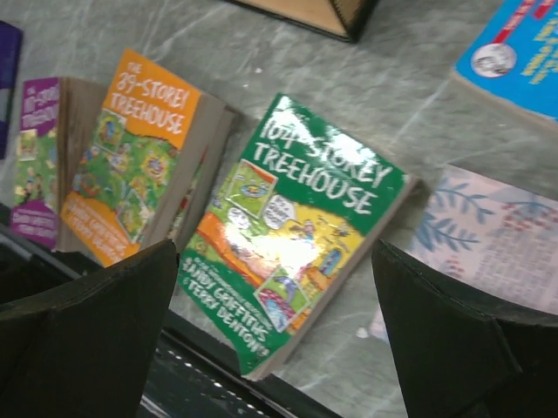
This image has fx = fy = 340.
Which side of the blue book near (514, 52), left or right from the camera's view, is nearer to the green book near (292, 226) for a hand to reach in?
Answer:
left
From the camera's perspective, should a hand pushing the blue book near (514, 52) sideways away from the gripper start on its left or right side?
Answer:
left
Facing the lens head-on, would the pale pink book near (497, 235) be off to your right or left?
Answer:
left
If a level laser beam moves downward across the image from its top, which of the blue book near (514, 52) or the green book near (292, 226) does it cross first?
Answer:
the blue book
